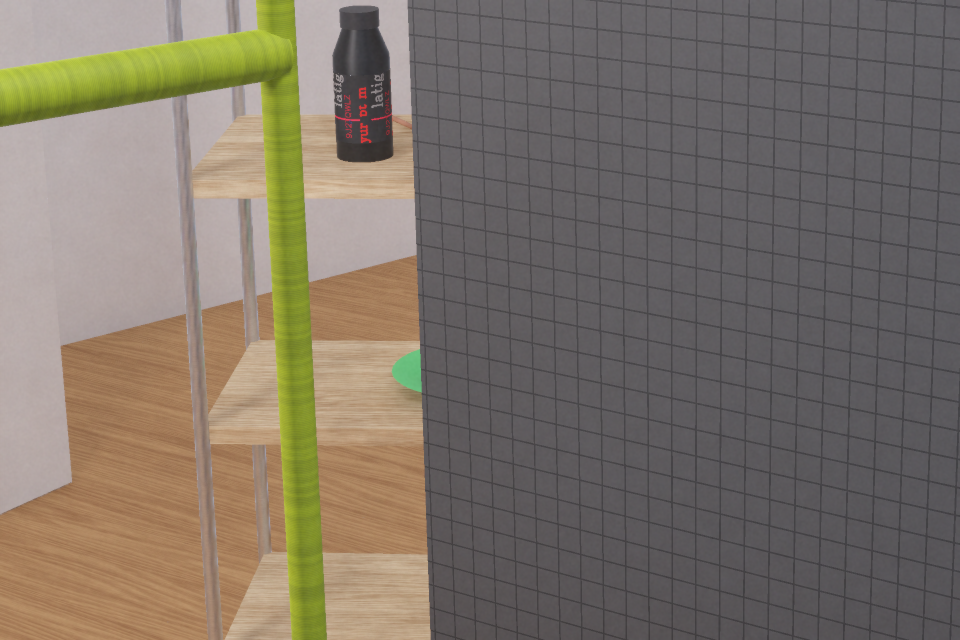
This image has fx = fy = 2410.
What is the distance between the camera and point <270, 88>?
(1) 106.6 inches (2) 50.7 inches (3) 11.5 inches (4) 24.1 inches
(4)

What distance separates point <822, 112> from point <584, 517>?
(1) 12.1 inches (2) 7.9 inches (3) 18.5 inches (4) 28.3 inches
(2)

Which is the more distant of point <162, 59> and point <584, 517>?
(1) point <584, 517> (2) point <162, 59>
(1)

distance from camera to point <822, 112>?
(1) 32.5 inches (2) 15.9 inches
(1)

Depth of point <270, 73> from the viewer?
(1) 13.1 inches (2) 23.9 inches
(2)

